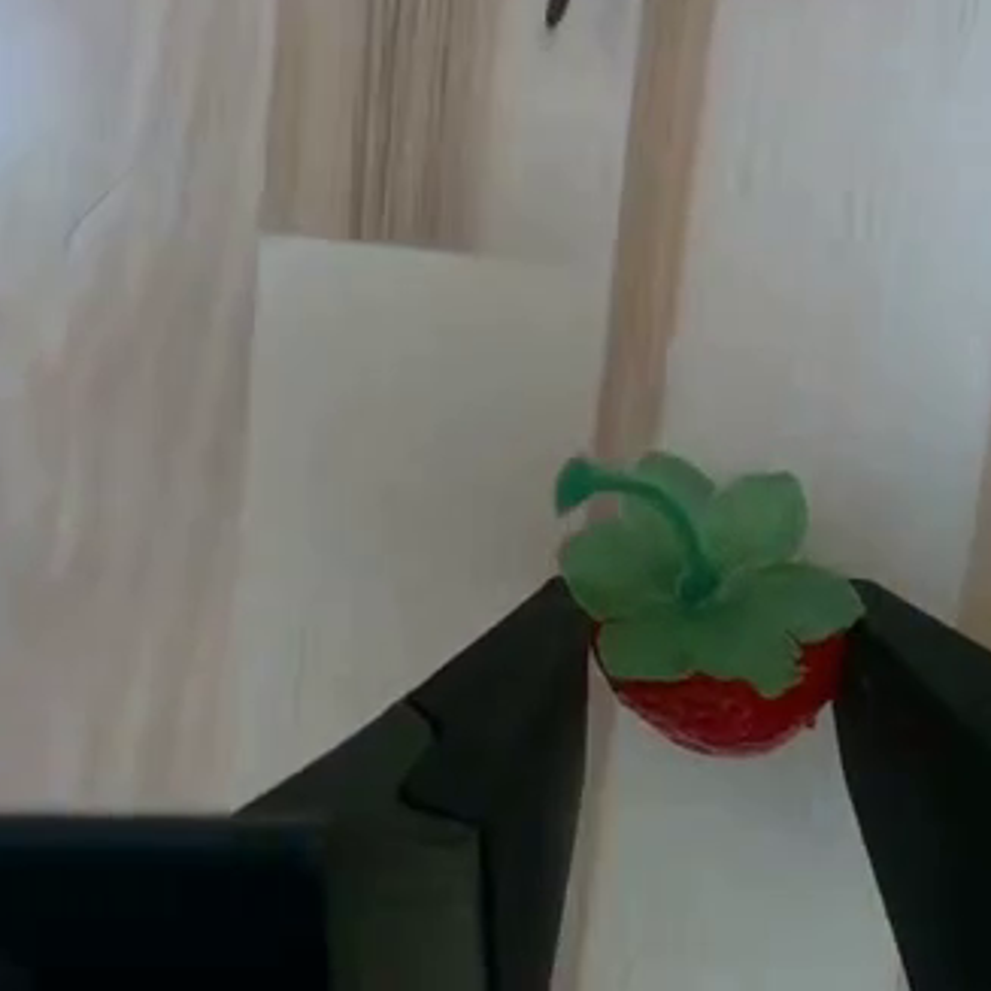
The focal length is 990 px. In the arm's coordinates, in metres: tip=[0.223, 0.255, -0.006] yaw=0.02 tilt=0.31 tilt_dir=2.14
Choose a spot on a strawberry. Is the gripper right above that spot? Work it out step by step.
Strawberry: at (707, 647)
Where the gripper would land: (714, 619)
Gap right in the picture ≈ 0.000 m
Gap up in the picture ≈ 0.000 m
Picture right, in the arm's axes = (cos(yaw), sin(yaw)) = (cos(0.02), sin(0.02)) = (1.000, 0.020)
Picture up, in the arm's axes = (-sin(yaw), cos(yaw)) = (-0.020, 1.000)
Move = gap right * picture right + gap up * picture up = 0.000 * (1.000, 0.020) + 0.000 * (-0.020, 1.000) = (0.000, 0.000) m
Target = tip + move = (0.223, 0.255) + (0.000, 0.000) = (0.223, 0.255) m
Length of the move = sqrt(0.000^2 + 0.000^2) = 0.000 m
Lined up (within 0.02 m)? 0.000 < 0.02, so yes
